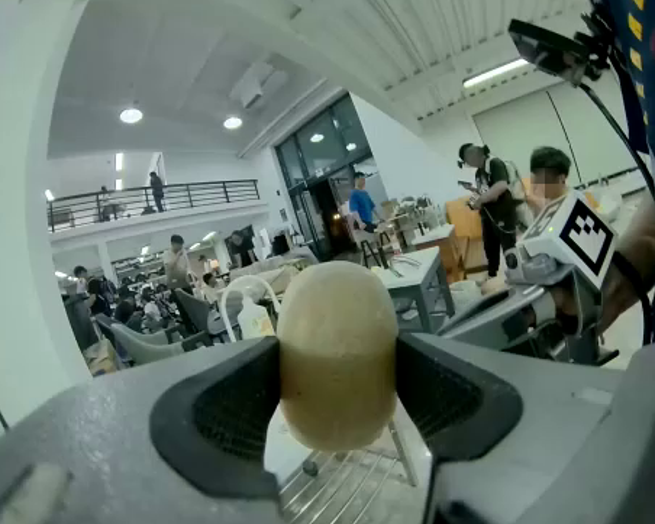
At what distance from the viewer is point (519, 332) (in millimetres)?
138

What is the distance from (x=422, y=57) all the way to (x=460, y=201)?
2756 mm

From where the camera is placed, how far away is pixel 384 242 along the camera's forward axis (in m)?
3.305

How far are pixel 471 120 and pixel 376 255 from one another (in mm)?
3461

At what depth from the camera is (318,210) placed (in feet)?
20.940

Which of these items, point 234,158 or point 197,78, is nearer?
point 197,78

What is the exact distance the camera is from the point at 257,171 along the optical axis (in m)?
6.940

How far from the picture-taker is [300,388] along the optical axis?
0.087 metres

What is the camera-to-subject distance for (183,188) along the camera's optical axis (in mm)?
5178

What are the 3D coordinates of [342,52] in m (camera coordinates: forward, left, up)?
(1.530, -0.136, 1.991)

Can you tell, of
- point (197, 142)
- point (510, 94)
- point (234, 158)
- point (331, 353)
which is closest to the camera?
point (331, 353)

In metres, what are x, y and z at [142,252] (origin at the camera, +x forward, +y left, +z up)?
(4.524, 4.564, 0.099)

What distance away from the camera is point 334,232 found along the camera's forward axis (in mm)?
6262

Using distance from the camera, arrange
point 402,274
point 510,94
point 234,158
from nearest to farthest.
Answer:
point 402,274
point 510,94
point 234,158

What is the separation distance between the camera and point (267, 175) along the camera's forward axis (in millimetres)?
6803

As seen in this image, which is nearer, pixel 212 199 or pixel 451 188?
pixel 451 188

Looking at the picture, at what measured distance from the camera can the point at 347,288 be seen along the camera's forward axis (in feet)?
0.302

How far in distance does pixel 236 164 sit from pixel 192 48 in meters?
4.087

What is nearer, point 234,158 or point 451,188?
point 451,188

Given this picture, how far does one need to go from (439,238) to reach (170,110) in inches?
252.85

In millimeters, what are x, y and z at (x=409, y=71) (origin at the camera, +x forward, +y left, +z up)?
(2143, -1095, 2504)

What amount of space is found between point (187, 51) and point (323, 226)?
5.390 metres

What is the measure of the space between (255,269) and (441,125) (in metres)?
4.523
